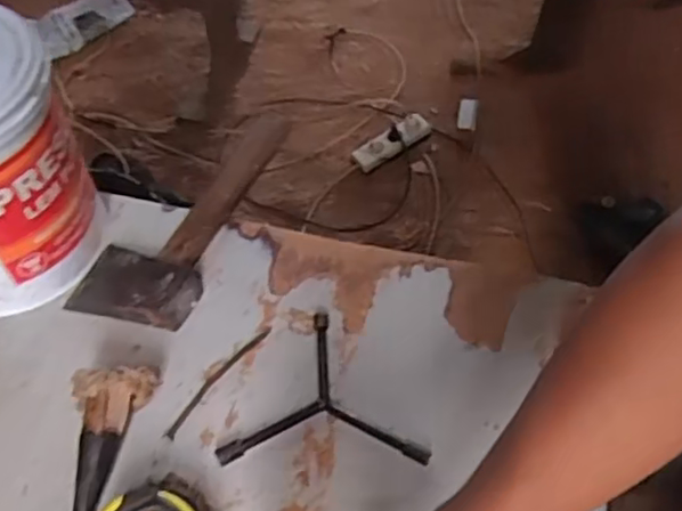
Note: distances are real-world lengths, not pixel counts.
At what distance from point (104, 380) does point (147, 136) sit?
1.253 m

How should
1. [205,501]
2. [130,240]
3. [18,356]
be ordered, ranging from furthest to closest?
1. [130,240]
2. [18,356]
3. [205,501]

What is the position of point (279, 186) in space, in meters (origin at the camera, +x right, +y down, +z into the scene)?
(-0.139, -0.159, 1.687)

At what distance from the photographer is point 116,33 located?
188.4cm

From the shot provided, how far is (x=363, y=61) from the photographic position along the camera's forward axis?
1.850 meters

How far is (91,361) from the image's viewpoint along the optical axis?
624mm

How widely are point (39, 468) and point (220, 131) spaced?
4.042ft

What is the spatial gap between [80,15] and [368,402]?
1.671 meters

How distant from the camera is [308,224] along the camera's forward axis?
5.216ft

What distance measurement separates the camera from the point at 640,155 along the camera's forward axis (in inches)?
63.59

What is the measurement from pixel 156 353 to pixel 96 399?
0.289ft

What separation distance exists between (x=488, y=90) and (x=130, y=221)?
115.6 cm

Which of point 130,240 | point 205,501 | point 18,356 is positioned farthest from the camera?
point 130,240

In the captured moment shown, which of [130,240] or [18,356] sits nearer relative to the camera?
[18,356]

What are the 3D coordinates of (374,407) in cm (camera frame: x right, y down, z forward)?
(2.9, 12.6, 58.6)

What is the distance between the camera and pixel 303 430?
0.573 metres

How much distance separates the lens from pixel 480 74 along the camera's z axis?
1694 millimetres

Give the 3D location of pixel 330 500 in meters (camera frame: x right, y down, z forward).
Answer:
(-0.007, 0.186, 0.539)

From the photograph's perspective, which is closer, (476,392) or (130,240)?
(476,392)

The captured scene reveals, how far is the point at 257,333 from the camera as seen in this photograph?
0.631 metres

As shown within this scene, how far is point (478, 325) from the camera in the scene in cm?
63.1

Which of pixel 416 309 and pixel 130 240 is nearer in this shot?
pixel 416 309

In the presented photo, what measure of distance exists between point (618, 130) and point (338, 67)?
708mm
